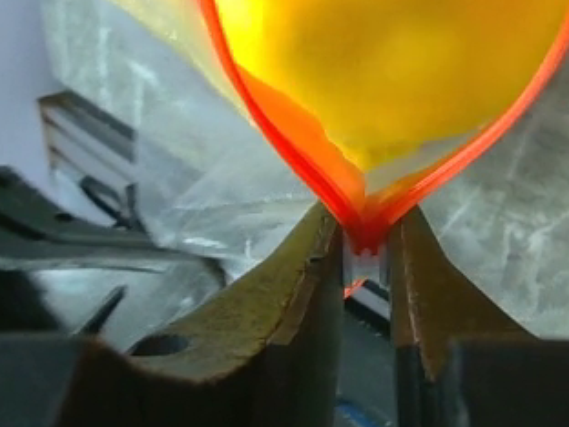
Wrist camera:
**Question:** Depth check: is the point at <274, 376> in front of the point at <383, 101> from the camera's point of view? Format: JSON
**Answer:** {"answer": true}

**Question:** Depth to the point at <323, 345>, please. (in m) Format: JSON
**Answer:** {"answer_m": 0.111}

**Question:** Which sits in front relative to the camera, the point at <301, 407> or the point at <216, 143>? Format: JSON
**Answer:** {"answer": "point at <301, 407>"}

